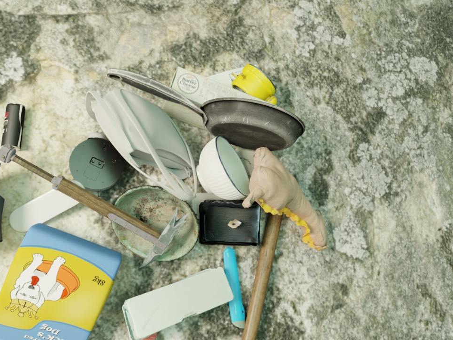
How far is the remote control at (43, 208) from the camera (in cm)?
74.5
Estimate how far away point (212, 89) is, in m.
0.823
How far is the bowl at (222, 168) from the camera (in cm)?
76.8
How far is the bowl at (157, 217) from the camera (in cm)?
76.4
